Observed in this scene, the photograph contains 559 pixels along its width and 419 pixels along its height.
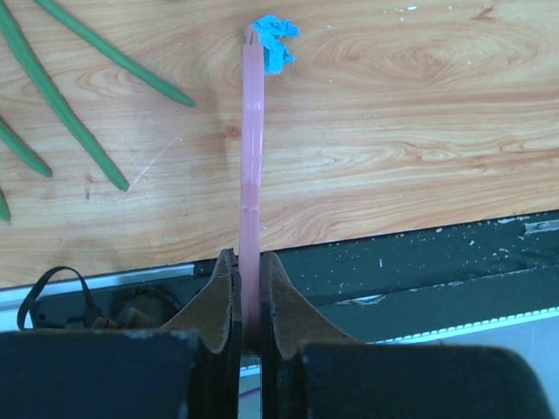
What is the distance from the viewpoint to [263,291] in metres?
0.100

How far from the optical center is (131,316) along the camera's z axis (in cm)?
24.4

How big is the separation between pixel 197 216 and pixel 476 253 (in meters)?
0.301

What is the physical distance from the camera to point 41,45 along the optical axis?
0.942ft

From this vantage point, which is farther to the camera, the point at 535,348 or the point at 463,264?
the point at 535,348

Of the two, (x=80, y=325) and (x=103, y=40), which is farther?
(x=80, y=325)

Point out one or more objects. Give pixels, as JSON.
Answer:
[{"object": "flat pink brush", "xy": [251, 157]}]

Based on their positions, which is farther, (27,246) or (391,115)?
(391,115)

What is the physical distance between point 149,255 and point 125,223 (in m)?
0.037

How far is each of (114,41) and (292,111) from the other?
160 millimetres

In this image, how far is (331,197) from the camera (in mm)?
371

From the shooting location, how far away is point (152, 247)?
0.342 metres

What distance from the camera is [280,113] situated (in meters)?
0.343

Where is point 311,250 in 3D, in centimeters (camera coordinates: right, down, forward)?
(3.1, 4.0, 37.7)

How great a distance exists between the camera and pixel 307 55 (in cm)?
33.7

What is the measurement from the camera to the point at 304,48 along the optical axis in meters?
0.335

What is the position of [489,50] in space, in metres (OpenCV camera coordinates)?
(0.202, -0.154, 0.376)

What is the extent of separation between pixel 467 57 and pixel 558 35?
0.100m
